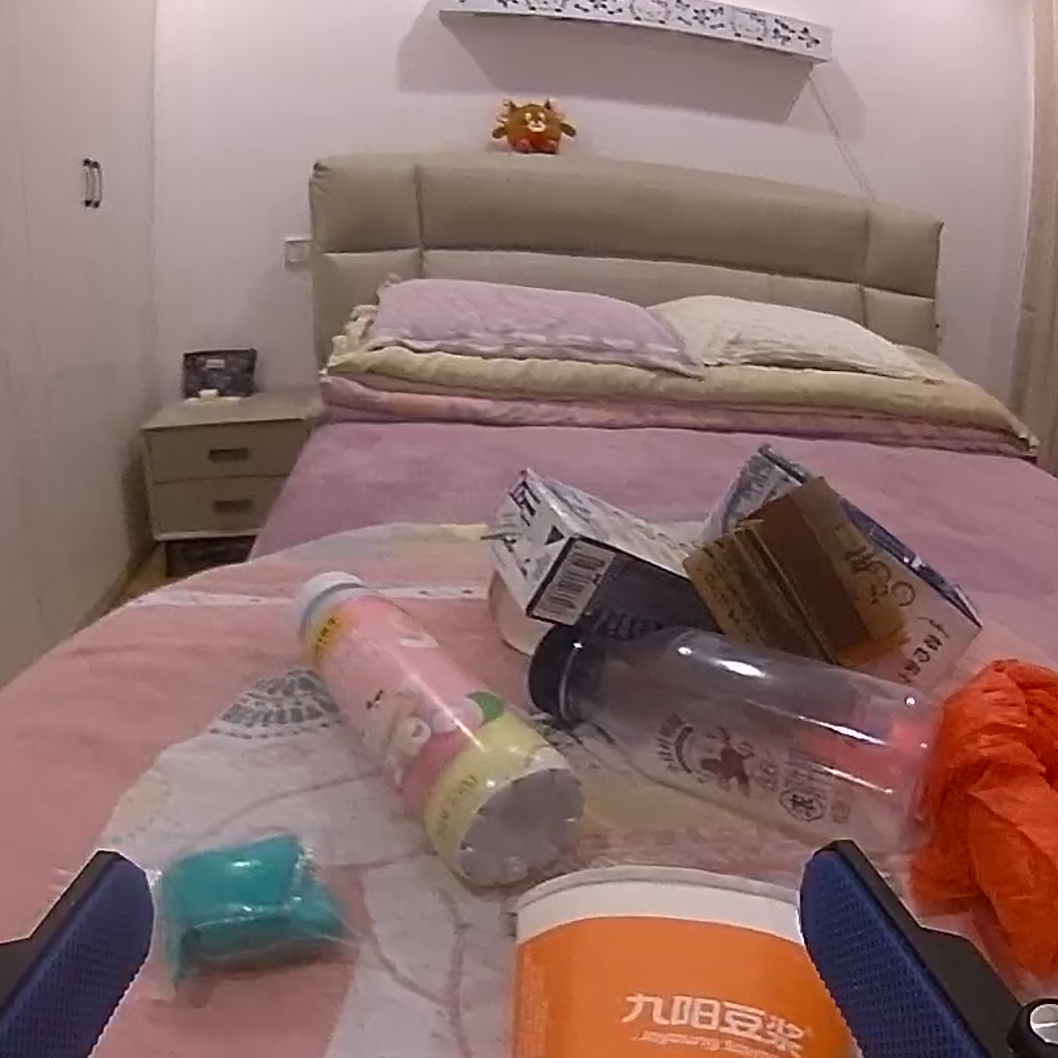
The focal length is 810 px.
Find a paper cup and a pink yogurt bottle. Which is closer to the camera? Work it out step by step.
Paper cup: at (678, 1029), depth ≈ 16.4 cm
Pink yogurt bottle: at (495, 798), depth ≈ 23.8 cm
Depths: 16.4 < 23.8
Closer: paper cup
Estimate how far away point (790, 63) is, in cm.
192.9
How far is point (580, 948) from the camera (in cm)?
19.6
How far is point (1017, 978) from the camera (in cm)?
20.7
